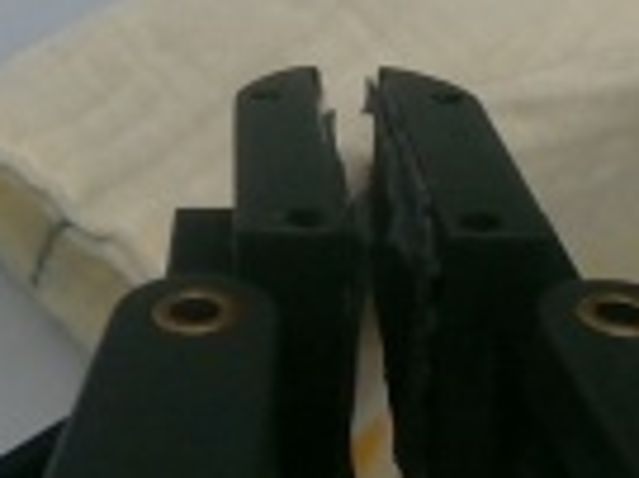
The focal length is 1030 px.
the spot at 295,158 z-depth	0.096 metres
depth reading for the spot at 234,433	0.065 metres
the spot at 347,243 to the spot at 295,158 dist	0.014 metres
